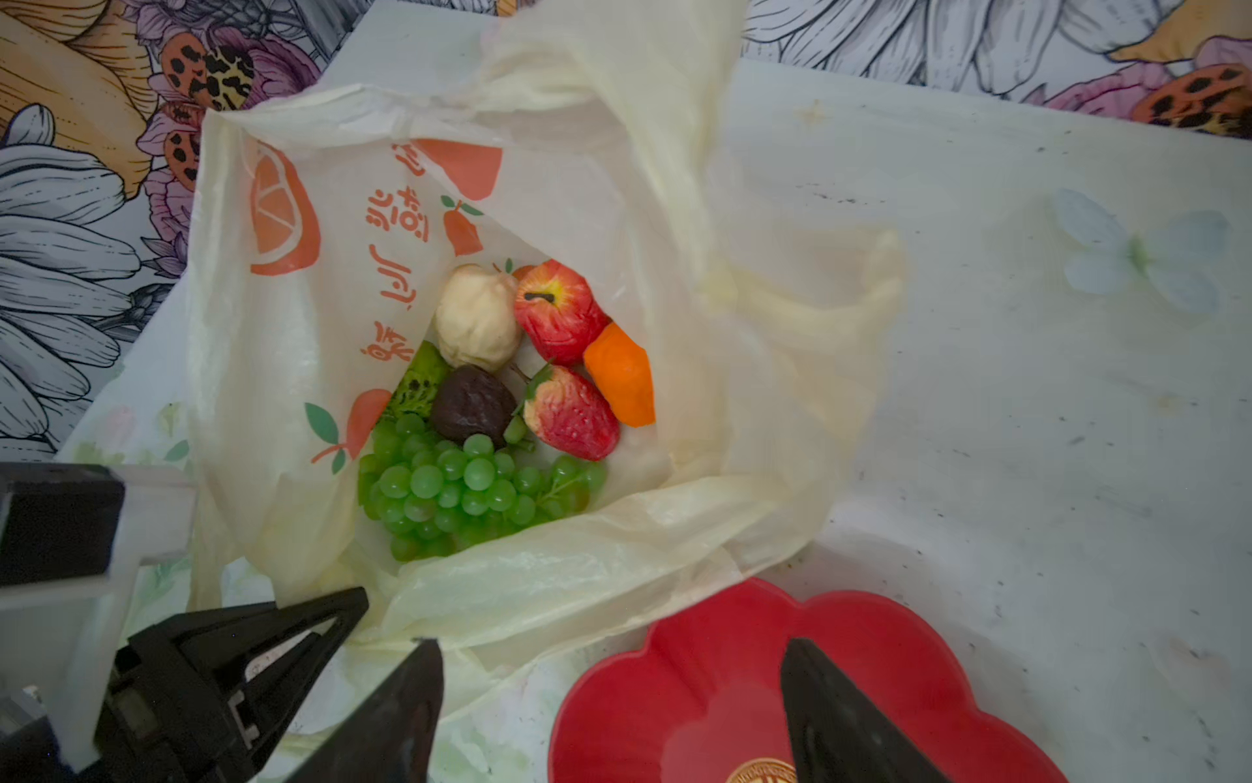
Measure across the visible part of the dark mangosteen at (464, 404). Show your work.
Physical size: about 5.1 cm
Edge pixels: (436, 395), (511, 419)
Apparent size = sqrt((511 - 436)^2 + (419 - 395)^2) = 79 px
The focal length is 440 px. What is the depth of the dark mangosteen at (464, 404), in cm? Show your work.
Distance from the camera = focal length * physical size / apparent size = 440 * 5.1 / 79 = 28.4 cm
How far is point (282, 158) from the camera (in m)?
0.20
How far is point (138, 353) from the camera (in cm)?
41.2
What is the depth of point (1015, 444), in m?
0.29
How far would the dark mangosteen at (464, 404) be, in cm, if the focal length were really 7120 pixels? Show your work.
Distance from the camera = focal length * physical size / apparent size = 7120 * 5.1 / 79 = 459.6 cm
